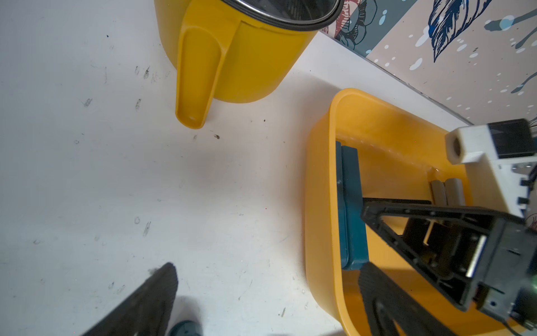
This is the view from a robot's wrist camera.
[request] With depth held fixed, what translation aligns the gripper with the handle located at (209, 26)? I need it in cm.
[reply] Left by 3.5 cm; up by 10.6 cm
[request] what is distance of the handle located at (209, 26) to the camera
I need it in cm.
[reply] 11.4 cm
